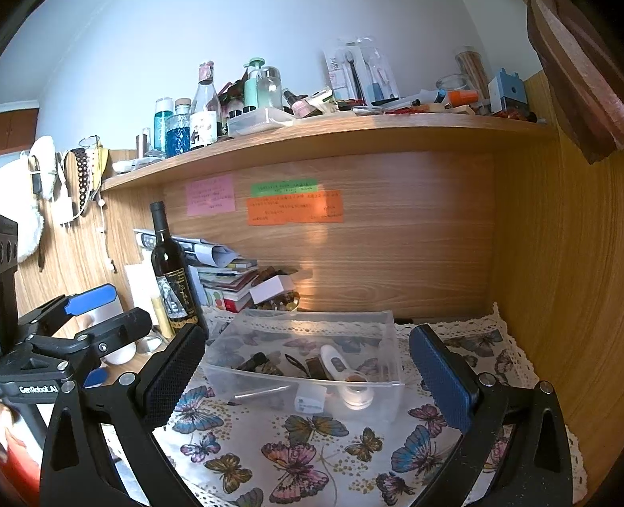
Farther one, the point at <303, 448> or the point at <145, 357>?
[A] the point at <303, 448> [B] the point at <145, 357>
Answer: [B]
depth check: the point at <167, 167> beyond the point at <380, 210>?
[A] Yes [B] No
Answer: [B]
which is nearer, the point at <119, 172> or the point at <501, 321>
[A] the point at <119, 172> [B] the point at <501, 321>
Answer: [B]
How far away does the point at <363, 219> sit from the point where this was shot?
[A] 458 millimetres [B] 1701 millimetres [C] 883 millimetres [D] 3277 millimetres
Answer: [A]
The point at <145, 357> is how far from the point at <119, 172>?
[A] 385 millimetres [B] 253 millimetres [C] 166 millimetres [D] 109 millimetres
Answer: [A]
